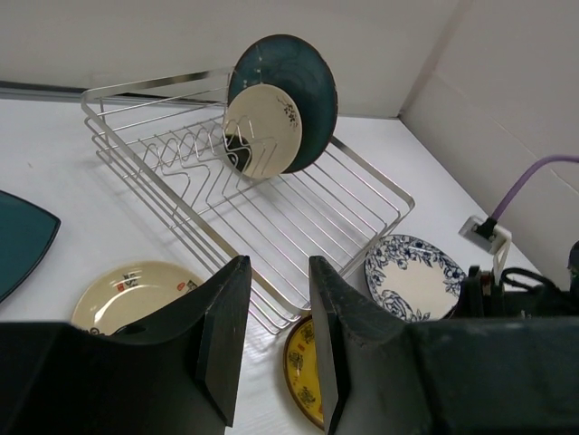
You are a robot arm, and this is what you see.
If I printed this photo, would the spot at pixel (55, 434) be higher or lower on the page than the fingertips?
lower
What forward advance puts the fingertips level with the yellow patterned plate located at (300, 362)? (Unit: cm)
5.7
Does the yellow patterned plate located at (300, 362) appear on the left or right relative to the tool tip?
right
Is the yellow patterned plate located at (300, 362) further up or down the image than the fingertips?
down
